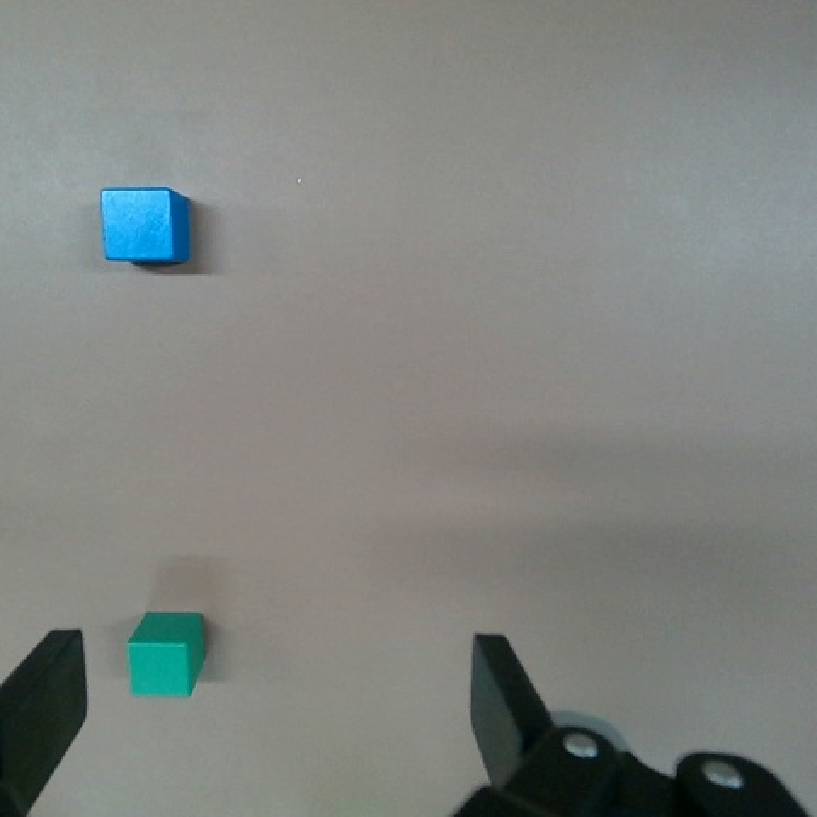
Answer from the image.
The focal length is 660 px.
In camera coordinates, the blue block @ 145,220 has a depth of 0.45 m.
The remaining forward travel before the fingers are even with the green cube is 0.35 m.
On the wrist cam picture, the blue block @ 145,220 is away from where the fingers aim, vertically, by 0.16 m up.
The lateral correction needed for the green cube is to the left.
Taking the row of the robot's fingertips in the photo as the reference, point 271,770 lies below it.
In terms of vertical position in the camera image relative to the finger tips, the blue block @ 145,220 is further up.
